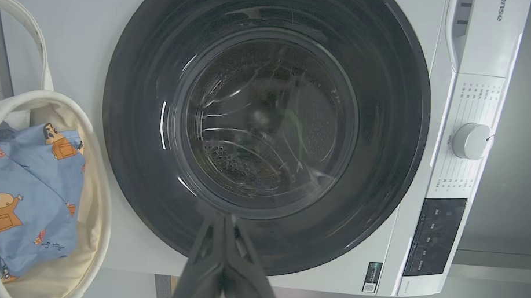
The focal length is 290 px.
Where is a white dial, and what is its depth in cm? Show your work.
Position in the image: (471, 140)
Edge pixels: (466, 158), (473, 122)
Span in pixels = sqrt((473 - 466)^2 + (158 - 122)^2) = 37 px
Physical span: about 5.8 cm
Distance = focal length * physical span / span in pixels = 290 * 5.8 / 37 = 45.5 cm
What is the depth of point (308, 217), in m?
0.477
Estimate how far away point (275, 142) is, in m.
0.493
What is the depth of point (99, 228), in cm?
51.8
